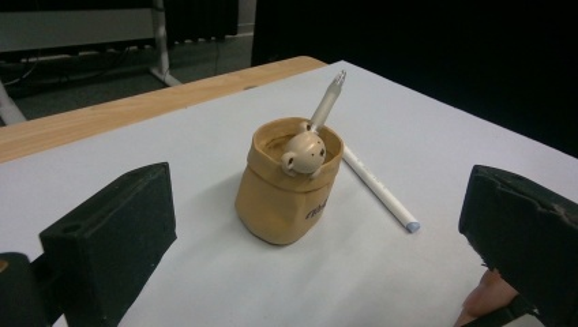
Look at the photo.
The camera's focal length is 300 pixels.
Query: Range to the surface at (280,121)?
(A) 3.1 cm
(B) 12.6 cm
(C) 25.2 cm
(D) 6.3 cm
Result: C
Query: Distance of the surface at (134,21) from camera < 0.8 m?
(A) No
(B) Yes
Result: A
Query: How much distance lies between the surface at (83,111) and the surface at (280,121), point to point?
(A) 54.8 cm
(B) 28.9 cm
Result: B
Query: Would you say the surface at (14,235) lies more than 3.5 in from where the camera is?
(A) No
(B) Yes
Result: B
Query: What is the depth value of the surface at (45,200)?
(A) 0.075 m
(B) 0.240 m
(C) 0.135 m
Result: B
